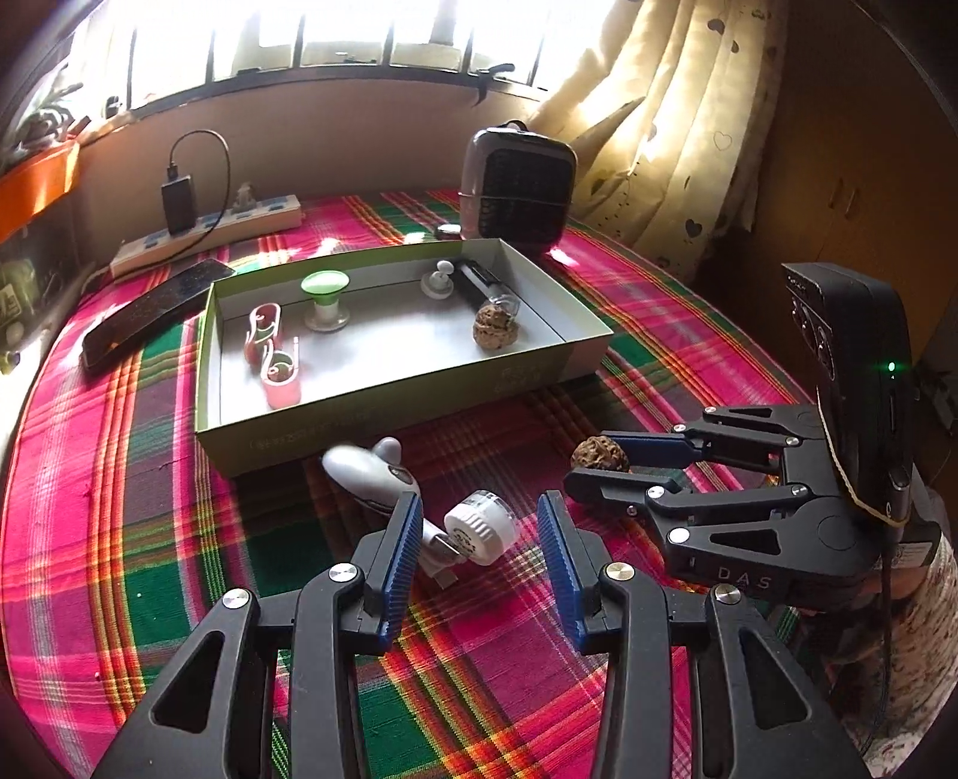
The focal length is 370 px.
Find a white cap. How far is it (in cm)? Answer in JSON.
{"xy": [480, 525], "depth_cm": 13.4}
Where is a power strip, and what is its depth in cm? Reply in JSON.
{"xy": [274, 214], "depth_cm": 33.6}
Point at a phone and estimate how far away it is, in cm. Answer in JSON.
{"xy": [181, 293], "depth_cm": 22.9}
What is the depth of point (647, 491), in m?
0.14
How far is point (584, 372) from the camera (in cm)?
24.2
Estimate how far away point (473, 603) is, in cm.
13.5
